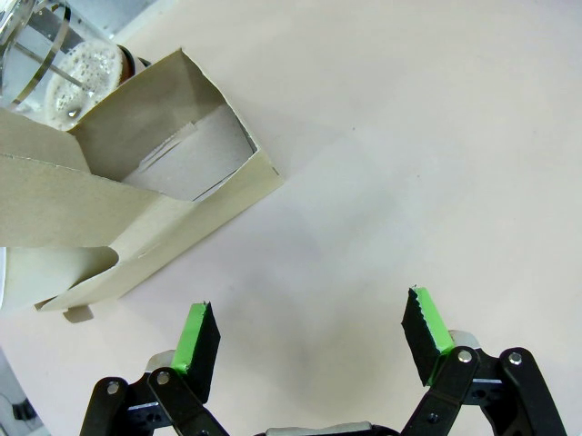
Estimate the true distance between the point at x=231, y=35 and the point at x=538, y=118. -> approx. 28.0 cm
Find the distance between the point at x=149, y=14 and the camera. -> approx. 132.0 cm
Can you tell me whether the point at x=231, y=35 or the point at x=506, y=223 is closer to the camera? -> the point at x=506, y=223
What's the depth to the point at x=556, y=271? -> approx. 20.9 cm
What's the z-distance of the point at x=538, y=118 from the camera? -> approx. 21.7 cm
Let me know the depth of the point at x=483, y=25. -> approx. 22.7 cm
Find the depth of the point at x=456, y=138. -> approx. 22.8 cm
